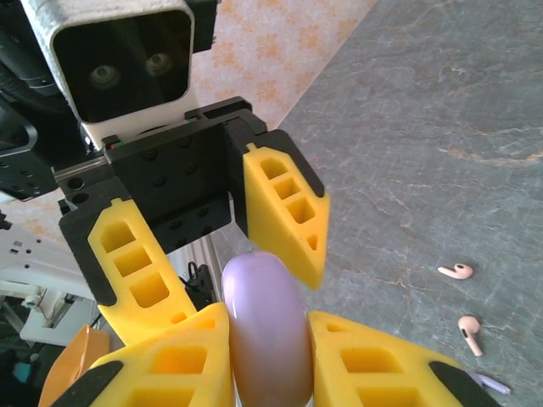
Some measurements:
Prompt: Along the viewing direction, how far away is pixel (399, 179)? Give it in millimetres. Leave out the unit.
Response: 426

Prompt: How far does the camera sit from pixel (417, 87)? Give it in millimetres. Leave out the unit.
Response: 470

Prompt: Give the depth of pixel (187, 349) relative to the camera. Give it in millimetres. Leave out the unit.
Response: 70

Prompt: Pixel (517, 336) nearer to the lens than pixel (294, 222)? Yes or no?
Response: No.

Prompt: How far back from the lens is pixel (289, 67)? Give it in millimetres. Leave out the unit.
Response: 738

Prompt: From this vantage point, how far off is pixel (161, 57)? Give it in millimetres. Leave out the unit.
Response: 109

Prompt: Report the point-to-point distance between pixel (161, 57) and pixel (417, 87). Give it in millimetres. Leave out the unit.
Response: 449

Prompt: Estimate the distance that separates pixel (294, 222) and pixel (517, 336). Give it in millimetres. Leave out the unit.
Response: 260

